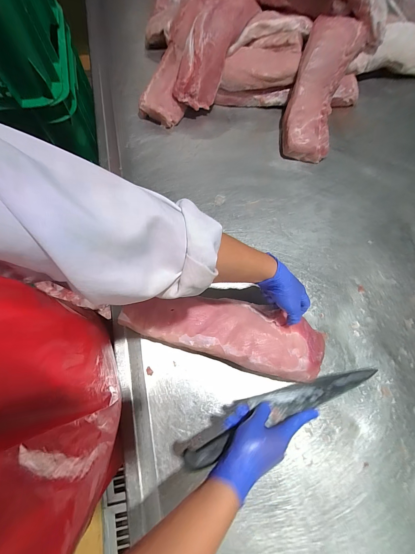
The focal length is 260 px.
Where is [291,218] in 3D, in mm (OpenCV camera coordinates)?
(218, -151, 668)

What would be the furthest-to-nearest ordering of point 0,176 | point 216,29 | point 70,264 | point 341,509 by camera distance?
point 216,29, point 341,509, point 70,264, point 0,176

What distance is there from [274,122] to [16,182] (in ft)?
2.663

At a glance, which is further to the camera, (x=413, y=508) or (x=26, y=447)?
(x=413, y=508)

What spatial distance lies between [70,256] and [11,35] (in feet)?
1.611

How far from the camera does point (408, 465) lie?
48.7cm

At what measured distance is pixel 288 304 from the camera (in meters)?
0.439

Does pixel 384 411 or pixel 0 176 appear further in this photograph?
pixel 384 411

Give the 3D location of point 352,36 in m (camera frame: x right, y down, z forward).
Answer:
(0.382, -0.633, 0.680)

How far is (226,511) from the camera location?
1.008 ft

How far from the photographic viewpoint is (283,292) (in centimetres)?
43.2

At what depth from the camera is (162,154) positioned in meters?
0.725

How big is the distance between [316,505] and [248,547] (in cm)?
13.7

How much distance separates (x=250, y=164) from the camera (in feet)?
2.380

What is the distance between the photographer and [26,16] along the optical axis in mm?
441

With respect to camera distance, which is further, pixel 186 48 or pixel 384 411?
pixel 186 48

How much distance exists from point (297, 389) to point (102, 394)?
0.312 metres

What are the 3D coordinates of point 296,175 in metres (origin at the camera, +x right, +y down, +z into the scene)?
(0.249, -0.284, 0.720)

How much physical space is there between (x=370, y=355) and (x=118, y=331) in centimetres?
53.4

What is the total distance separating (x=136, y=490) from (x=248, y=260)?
1.415ft

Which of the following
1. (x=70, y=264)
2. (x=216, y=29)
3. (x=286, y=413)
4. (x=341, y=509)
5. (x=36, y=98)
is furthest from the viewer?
(x=216, y=29)

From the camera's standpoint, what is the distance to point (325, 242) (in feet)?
2.117

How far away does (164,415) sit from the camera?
497mm
